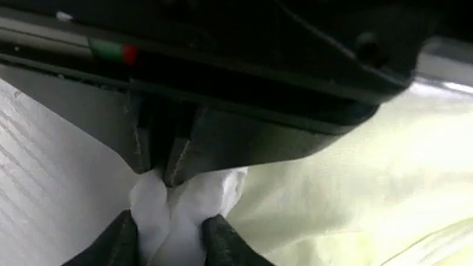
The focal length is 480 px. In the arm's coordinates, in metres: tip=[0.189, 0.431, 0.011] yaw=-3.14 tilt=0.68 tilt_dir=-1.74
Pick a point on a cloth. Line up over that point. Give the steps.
Cloth: at (437, 163)
Going straight down, the gripper lands at: (162, 214)
Error right in the image ≈ 0.099 m
Error up in the image ≈ 0.013 m
Image right, in the arm's axes = (cos(yaw), sin(yaw)) = (cos(-3.14), sin(-3.14)) = (-1.000, -0.002)
Image up, in the arm's axes = (-sin(yaw), cos(yaw)) = (0.002, -1.000)
Move = error right × image right + error up × image up = 0.099 × (-1.000, -0.002) + 0.013 × (0.002, -1.000) = (-0.099, -0.013) m
Target = tip + move = (0.189, 0.431) + (-0.099, -0.013) = (0.090, 0.418) m
Distance to move = √((-0.099)² + (-0.013)²) = 0.100 m
Lined up before moving (within 0.02 m)? 0.100 ≥ 0.02, so no
